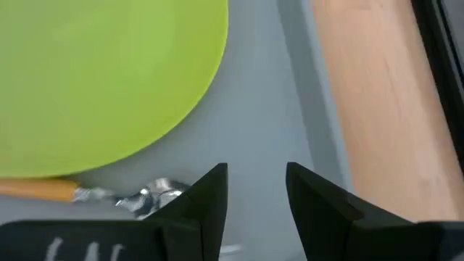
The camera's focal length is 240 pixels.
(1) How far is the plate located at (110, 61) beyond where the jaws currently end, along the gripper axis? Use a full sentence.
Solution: The forward distance from the fingertips along the gripper's pointing direction to the plate located at (110, 61) is 7.9 cm.
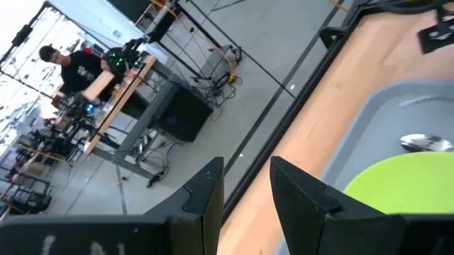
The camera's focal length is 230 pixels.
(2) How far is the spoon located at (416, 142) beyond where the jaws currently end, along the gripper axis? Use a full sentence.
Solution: The forward distance from the fingertips along the gripper's pointing direction to the spoon located at (416, 142) is 22.9 cm.
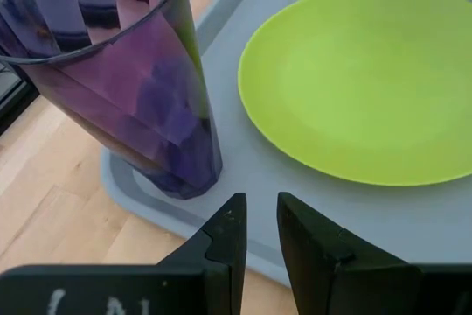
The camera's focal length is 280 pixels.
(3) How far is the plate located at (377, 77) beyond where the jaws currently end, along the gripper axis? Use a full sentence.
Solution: The forward distance from the fingertips along the gripper's pointing direction to the plate located at (377, 77) is 18.0 cm.
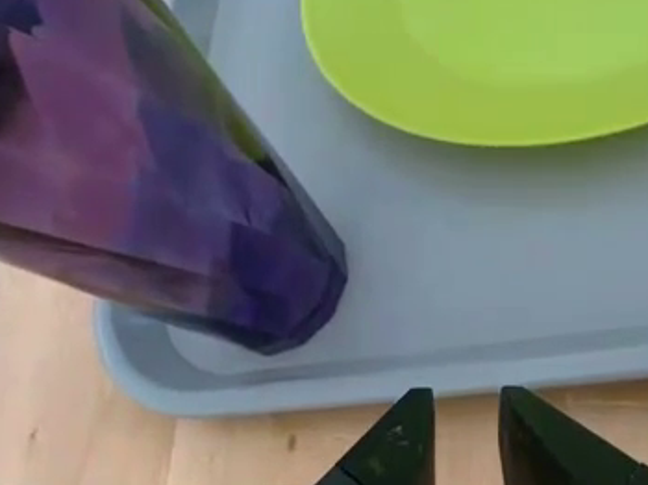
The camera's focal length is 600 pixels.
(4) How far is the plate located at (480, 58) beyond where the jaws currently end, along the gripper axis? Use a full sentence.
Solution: The forward distance from the fingertips along the gripper's pointing direction to the plate located at (480, 58) is 17.2 cm.
